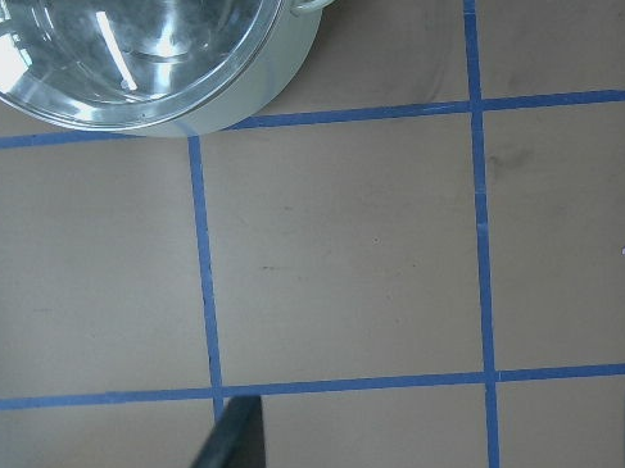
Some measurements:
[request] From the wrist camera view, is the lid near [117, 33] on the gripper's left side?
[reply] yes
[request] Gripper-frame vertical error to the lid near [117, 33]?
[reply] 5.6 inches up
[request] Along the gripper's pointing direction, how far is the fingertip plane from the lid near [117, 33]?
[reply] 11.4 inches
